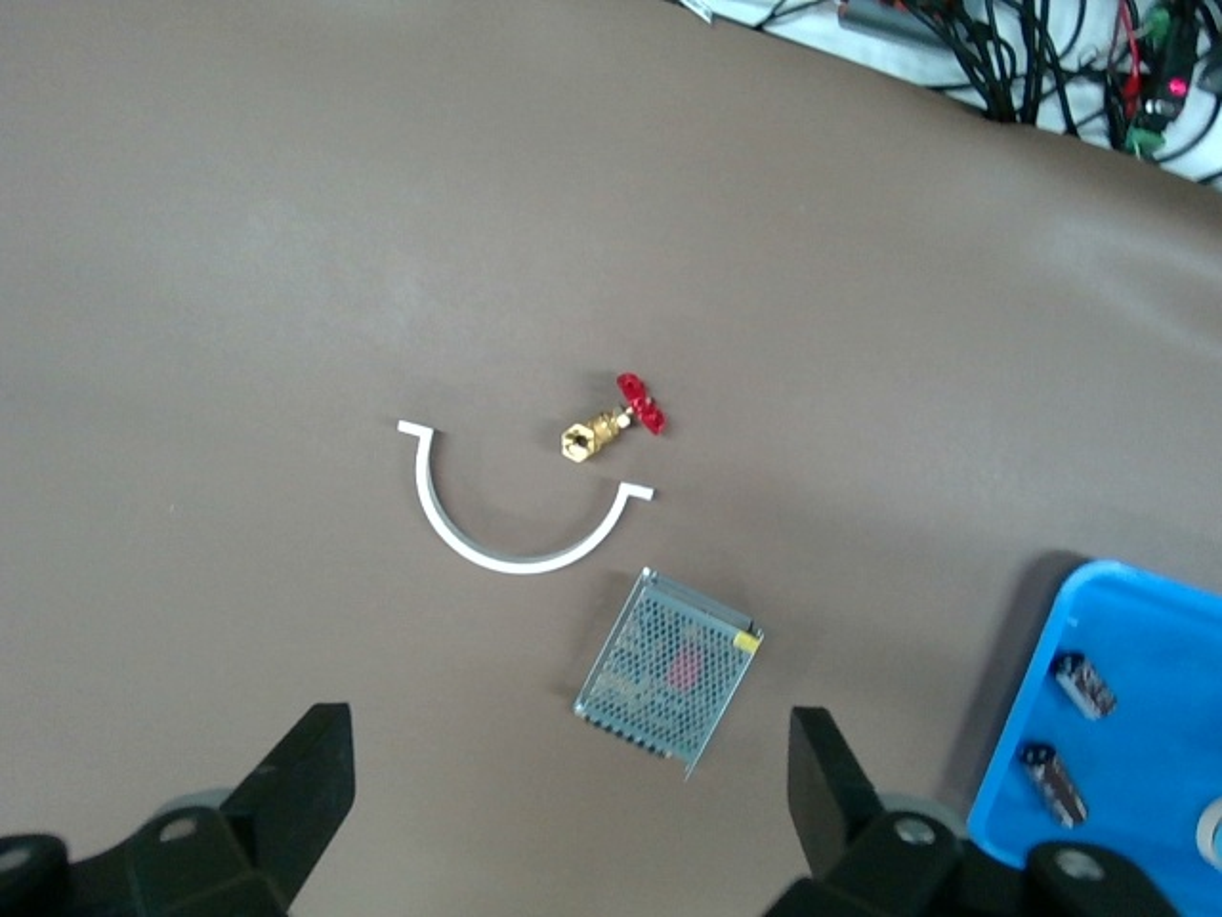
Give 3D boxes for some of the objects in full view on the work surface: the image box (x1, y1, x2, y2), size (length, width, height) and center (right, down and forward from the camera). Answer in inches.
metal mesh power supply: [575, 567, 762, 776], [5.0, 4.1, 1.6], [1.7, 6.3, 22.6] in
brass valve: [561, 373, 666, 462], [2.9, 1.8, 1.8], [0.0, -0.9, 21.9] in

